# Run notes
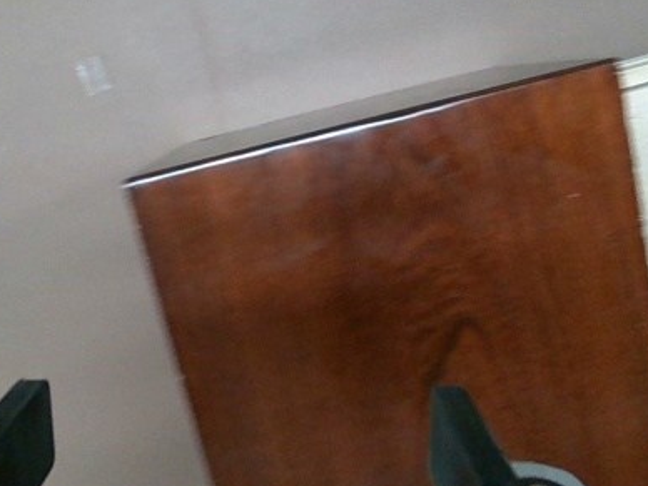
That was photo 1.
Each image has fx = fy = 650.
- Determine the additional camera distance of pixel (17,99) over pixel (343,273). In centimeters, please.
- It's 16.4 centimetres farther away.
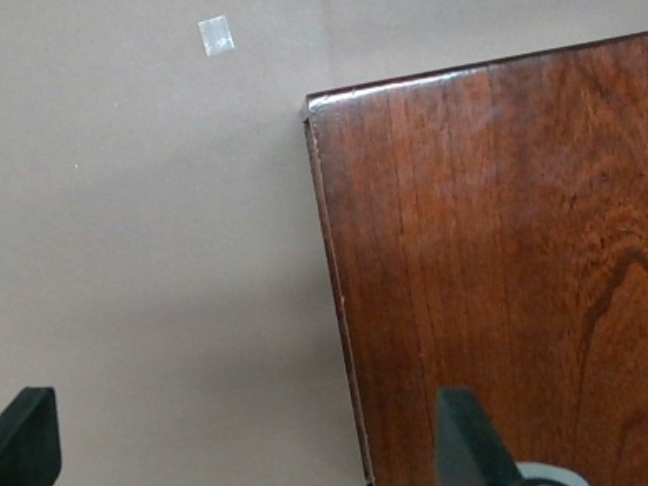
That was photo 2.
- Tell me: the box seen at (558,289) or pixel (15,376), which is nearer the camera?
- The nearer one is the box seen at (558,289).
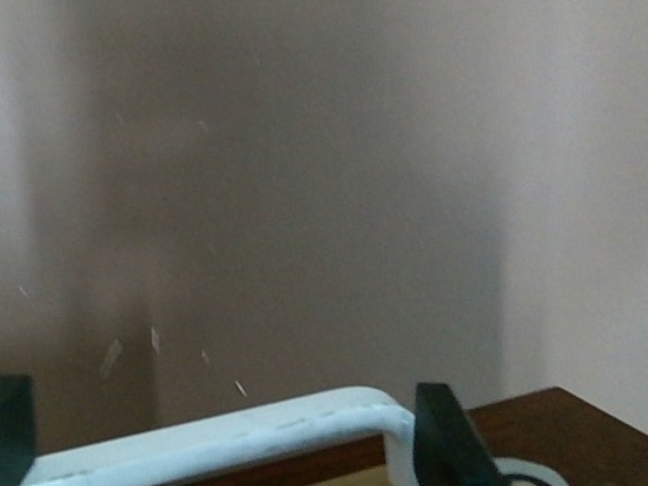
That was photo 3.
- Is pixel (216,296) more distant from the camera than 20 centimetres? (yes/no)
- Yes
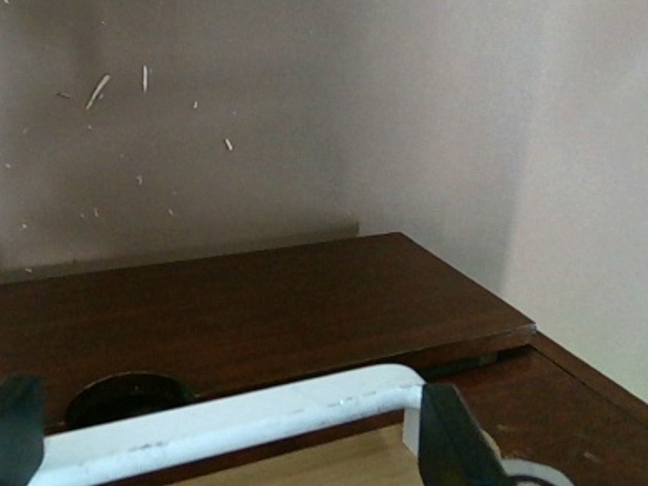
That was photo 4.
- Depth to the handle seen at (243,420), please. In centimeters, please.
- 16.7 centimetres or so.
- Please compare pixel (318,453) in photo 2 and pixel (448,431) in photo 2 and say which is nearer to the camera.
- That would be pixel (448,431) in photo 2.
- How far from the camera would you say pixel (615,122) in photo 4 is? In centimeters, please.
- Roughly 41.3 centimetres from the viewpoint.
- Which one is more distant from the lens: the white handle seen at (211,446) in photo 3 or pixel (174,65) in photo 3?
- I think pixel (174,65) in photo 3.
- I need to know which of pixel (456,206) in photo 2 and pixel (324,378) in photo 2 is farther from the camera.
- Pixel (324,378) in photo 2 is further.
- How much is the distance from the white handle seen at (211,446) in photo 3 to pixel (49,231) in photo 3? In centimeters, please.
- Looks like 15.3 centimetres.
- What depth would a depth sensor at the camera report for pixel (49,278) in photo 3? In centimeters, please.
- The camera is 27.1 centimetres from pixel (49,278) in photo 3.
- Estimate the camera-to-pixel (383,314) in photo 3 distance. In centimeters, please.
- Approximately 34.4 centimetres.
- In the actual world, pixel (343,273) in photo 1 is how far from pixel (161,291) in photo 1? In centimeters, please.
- That's roughly 9.8 centimetres.
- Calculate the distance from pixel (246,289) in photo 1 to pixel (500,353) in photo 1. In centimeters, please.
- 14.0 centimetres
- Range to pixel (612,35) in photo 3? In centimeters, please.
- It's roughly 36.2 centimetres from the lens.
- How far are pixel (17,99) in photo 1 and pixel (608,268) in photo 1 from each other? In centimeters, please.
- roughly 45.1 centimetres
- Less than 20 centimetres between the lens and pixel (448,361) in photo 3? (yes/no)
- No
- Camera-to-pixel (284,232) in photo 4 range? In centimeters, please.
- 33.4 centimetres, roughly.
